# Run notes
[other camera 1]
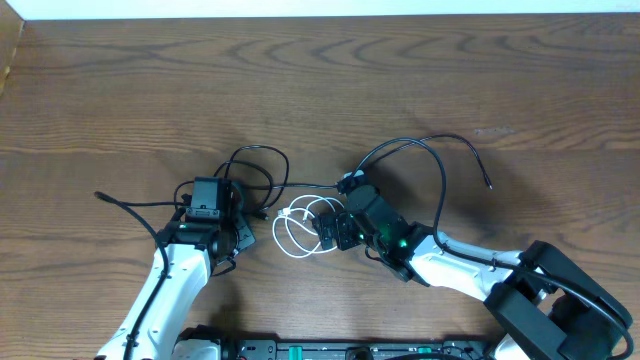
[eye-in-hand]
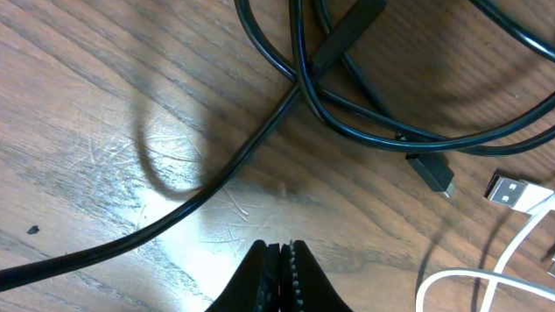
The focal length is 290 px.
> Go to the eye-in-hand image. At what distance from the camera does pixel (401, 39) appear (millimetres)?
109
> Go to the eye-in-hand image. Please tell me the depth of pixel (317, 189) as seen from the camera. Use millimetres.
121
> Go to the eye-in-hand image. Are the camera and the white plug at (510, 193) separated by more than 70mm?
yep
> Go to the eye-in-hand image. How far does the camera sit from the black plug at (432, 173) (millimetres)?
117
